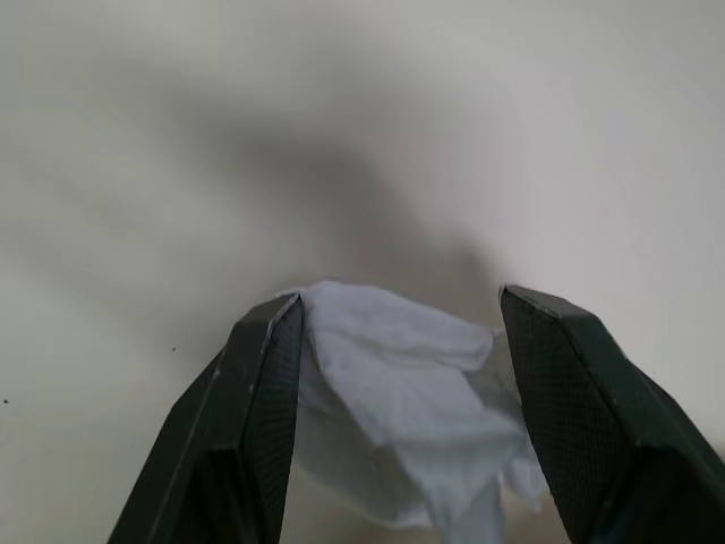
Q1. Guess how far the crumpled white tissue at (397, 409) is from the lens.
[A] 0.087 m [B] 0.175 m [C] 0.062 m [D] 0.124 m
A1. [A]

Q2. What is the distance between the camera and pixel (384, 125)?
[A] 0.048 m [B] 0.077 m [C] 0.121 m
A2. [C]

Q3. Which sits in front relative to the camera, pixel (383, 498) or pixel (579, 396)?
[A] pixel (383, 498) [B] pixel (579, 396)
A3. [B]

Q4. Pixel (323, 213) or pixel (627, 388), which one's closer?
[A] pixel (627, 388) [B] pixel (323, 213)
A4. [A]

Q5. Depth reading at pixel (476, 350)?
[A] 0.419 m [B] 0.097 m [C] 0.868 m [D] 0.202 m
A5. [B]

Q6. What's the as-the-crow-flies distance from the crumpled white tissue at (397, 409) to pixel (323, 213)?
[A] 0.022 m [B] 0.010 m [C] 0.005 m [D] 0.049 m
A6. [D]

